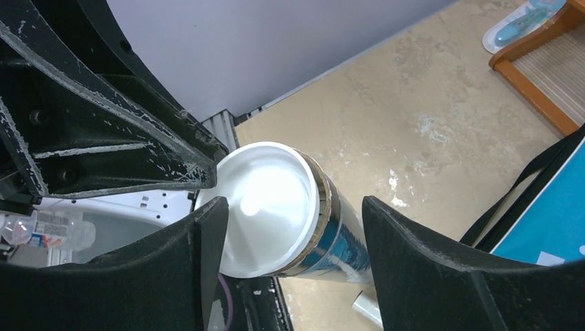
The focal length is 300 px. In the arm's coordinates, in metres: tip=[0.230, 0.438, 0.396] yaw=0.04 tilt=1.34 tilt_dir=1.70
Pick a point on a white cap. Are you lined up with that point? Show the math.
White cap: pixel (267, 185)
Where the gripper would land if it went straight down: (294, 200)
Offset right in the image ≈ -0.013 m
Offset up in the image ≈ 0.009 m
Image right, in the arm's axes = (cos(yaw), sin(yaw)) = (cos(0.04), sin(0.04)) = (0.999, 0.040)
Image up, in the arm's axes = (-sin(yaw), cos(yaw)) = (-0.040, 0.999)
Move = offset right × image right + offset up × image up = -0.013 × (0.999, 0.040) + 0.009 × (-0.040, 0.999) = (-0.013, 0.008) m
New position = tip + move = (0.230, 0.438) + (-0.013, 0.008) = (0.217, 0.446) m
Distance to move = √((-0.013)² + 0.008²) = 0.015 m
Lined up (within 0.02 m)? 0.015 < 0.02, so yes
